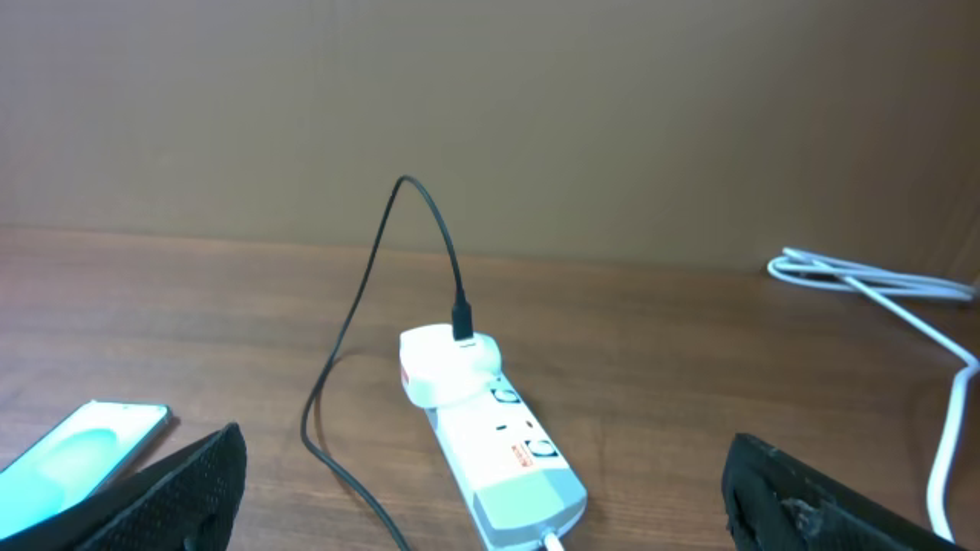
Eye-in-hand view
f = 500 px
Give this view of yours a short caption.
Power strip on a wooden surface

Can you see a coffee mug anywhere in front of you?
No, there is no coffee mug in view.

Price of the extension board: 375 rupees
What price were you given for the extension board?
375 rupees

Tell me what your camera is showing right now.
A white power strip with a white plug adapter and a black cable attached lies on a brown wooden surface, with a phone on the left, a coiled white cord on the right and two dark gripper fingers at the bottom edge.

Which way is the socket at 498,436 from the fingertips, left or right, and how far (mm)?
7 millimetres right

